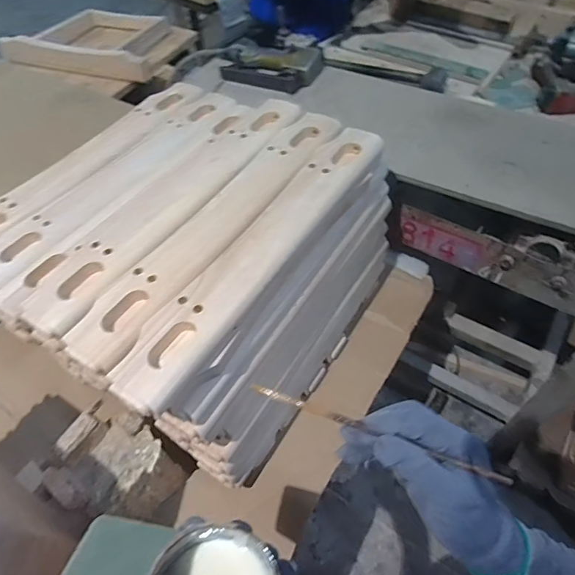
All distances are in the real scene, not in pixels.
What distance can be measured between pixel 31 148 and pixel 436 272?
1.24 metres

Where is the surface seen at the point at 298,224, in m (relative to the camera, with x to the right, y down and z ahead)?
(0.015, -0.077, 0.535)

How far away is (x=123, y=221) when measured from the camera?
22.87 inches

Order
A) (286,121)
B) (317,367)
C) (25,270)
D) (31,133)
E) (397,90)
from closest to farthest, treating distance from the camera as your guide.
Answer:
1. (25,270)
2. (286,121)
3. (317,367)
4. (397,90)
5. (31,133)

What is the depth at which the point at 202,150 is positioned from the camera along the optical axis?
69.3 centimetres

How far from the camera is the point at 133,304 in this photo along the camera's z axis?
489 millimetres

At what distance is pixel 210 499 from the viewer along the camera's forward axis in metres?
0.69

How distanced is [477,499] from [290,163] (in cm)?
47.4

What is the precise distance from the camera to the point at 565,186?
719 mm

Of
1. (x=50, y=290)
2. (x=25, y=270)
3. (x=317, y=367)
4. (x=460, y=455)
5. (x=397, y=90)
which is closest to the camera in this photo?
(x=460, y=455)

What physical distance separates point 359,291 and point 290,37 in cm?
77.0

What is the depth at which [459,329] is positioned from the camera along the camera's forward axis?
1362 mm

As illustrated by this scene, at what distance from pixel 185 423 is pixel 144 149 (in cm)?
46.2

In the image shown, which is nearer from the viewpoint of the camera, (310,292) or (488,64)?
(310,292)

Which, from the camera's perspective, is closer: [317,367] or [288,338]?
[288,338]

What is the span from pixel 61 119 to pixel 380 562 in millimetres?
1516

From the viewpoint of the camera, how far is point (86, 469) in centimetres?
60.0

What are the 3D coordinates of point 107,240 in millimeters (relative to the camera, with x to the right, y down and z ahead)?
(-223, -57, 554)

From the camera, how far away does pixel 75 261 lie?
0.54 meters

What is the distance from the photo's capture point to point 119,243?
1.791ft

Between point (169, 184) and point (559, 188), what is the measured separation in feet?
2.11

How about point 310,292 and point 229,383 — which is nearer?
point 229,383

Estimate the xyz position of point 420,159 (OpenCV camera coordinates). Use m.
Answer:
(0.243, -0.232, 0.778)
